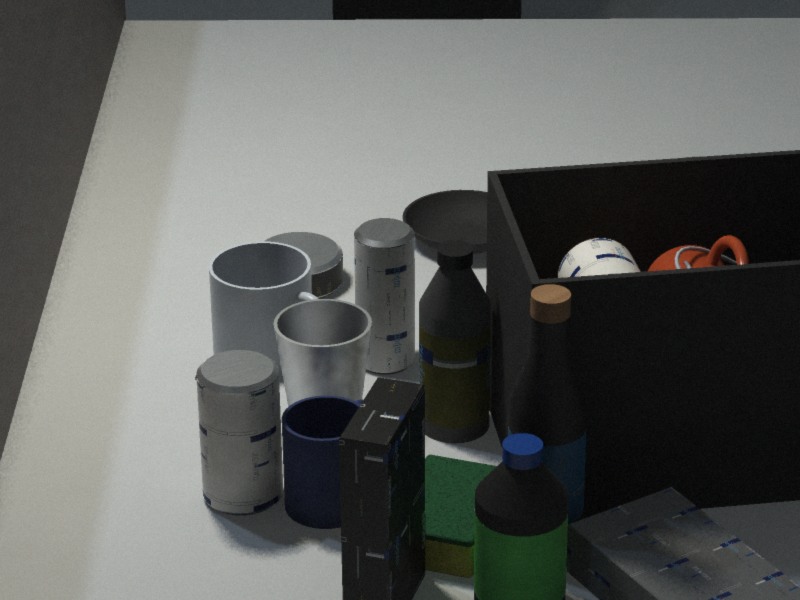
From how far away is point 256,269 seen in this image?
2201mm

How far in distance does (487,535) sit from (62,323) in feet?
1.990

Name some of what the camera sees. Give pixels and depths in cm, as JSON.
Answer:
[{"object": "bottle", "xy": [455, 348], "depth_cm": 201.1}, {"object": "bowl", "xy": [450, 218], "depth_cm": 241.1}]

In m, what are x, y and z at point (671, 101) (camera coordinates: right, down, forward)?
(0.300, -0.220, 2.671)

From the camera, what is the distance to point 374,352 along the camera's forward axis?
84.39 inches

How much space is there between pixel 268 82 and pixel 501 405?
0.802 meters

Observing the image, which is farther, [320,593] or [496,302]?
[496,302]

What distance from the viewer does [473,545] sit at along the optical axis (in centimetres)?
187.3

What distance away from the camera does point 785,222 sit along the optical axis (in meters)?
2.072

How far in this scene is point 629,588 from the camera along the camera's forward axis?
181.3cm

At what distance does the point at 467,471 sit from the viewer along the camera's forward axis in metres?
1.952

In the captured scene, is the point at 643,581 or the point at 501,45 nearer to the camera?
the point at 643,581

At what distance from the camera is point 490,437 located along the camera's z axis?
2064 mm

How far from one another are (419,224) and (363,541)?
0.666 metres

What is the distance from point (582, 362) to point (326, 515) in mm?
243

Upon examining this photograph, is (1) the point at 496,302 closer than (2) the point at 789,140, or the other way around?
(1) the point at 496,302

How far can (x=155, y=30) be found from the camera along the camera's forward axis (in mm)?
2861

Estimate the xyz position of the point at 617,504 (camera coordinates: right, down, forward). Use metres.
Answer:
(0.176, 0.165, 1.952)
